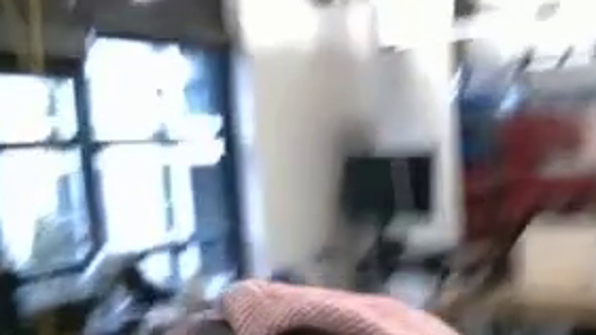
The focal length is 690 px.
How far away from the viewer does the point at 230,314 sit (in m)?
0.099

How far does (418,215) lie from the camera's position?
3.567 meters

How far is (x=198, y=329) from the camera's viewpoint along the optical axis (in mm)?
96

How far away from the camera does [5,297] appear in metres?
2.471

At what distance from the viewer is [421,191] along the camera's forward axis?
3.581 meters

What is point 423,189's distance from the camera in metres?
3.582
